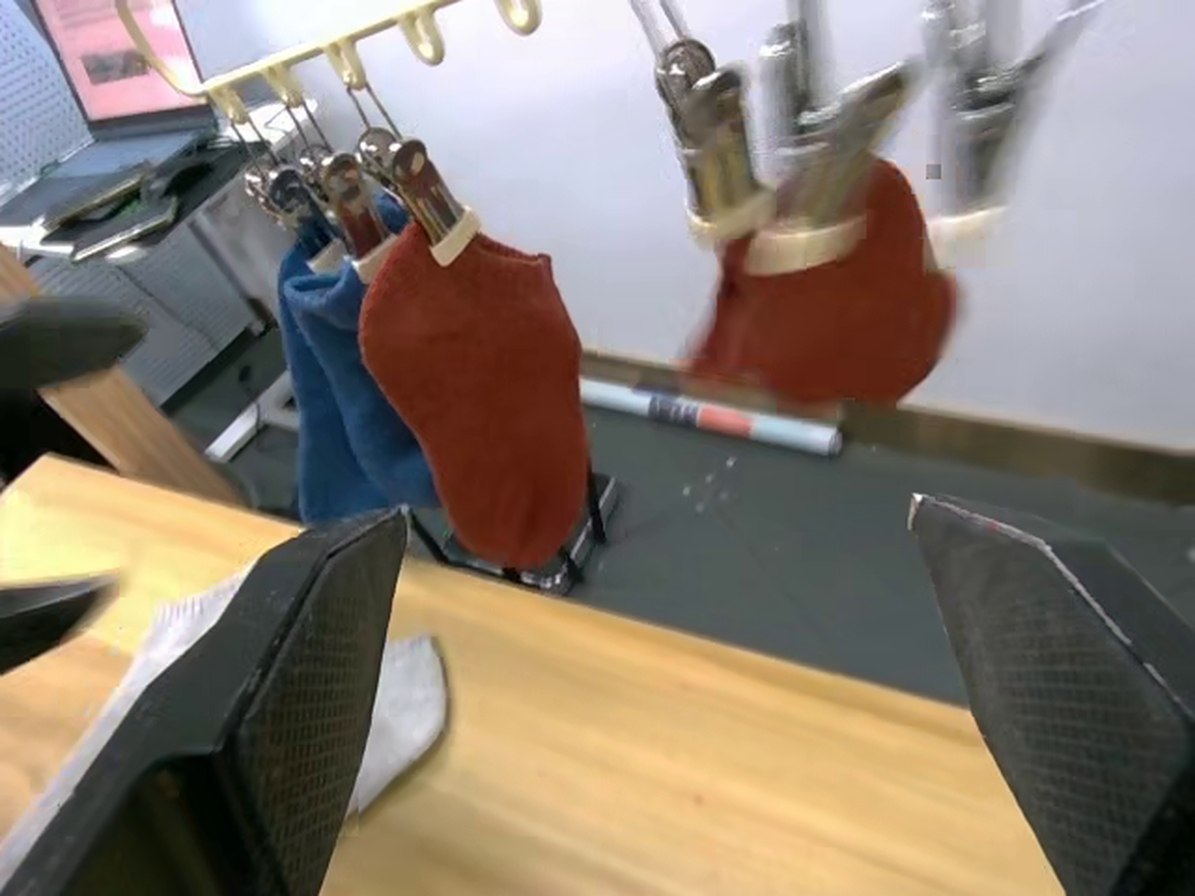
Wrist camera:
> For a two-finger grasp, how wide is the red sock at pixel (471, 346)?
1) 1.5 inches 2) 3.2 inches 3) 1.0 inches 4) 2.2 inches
2) 3.2 inches
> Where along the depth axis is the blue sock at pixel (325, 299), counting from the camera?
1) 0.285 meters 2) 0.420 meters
1) 0.285 meters
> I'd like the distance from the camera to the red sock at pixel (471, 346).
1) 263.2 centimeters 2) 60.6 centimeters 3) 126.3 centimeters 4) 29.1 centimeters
4) 29.1 centimeters
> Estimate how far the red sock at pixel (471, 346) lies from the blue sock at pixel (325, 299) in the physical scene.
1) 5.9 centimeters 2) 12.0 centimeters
1) 5.9 centimeters
